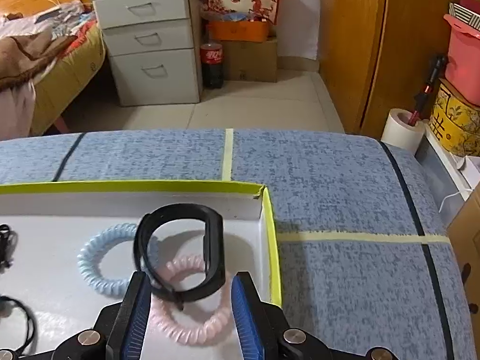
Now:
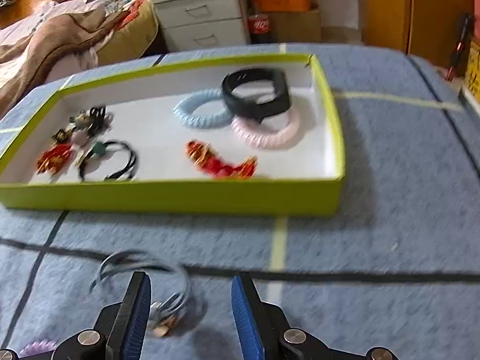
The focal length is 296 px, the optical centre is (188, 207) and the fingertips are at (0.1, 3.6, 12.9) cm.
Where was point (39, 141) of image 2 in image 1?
out of view
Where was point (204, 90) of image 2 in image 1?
[120, 223]
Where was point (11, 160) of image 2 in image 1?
out of view
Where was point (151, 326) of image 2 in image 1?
out of view
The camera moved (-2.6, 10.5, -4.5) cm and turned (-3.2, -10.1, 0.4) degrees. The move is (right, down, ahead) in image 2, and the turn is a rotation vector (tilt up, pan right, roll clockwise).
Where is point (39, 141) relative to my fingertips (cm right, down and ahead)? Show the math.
Same point in image 1: out of view, so can't triangulate
Depth ~ 27.7 cm
Right of the camera ~ -15.7 cm
Down from the camera ~ -6.9 cm
Offset = (right, down, depth) - fingertips = (-15.7, -6.9, 27.7) - (0.1, 3.6, 12.9) = (-15.8, -10.5, 14.8) cm
Between the fingers? no
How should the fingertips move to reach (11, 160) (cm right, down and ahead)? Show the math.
Same point in image 1: out of view, so can't triangulate
Depth ~ 24.6 cm
Right of the camera ~ -17.1 cm
Down from the camera ~ -4.5 cm
Offset = (right, down, depth) - fingertips = (-17.1, -4.5, 24.6) - (0.1, 3.6, 12.9) = (-17.2, -8.1, 11.7) cm
Between the fingers? no
